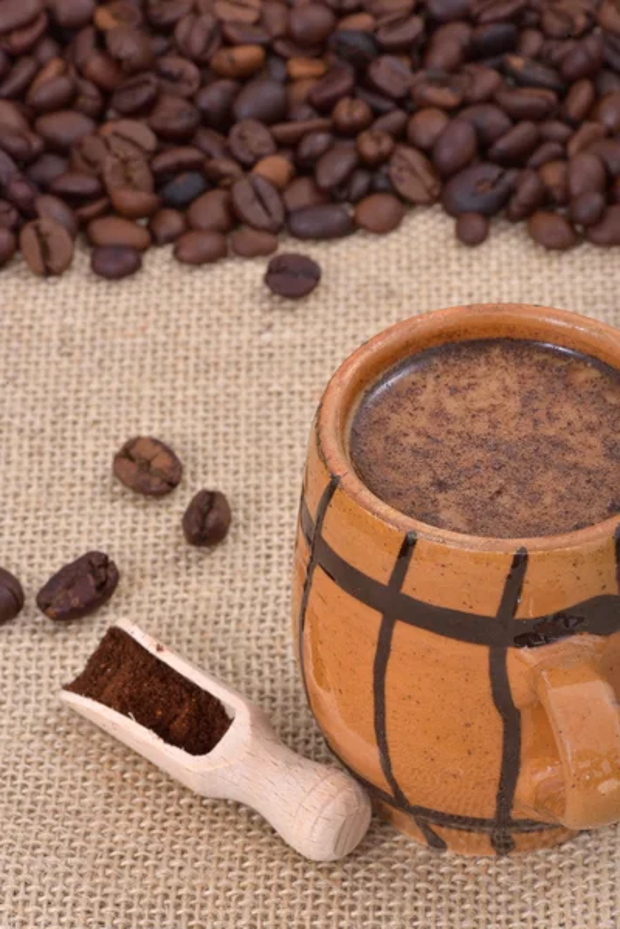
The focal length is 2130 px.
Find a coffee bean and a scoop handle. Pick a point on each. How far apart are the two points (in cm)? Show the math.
Coffee bean: at (79, 587), depth: about 33.5 cm
Scoop handle: at (303, 798), depth: about 29.2 cm
Difference in the image plane: about 4.4 cm
Depth difference = 33.5 - 29.2 = 4.3 cm
Straight-line distance = sqrt(difference in the image plane^2 + depth difference^2) = sqrt(4.4^2 + 4.3^2) = 6.2 cm
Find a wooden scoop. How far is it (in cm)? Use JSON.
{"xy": [247, 767], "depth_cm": 29.6}
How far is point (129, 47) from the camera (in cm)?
41.2
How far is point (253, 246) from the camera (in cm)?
39.9
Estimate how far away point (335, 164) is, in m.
0.402
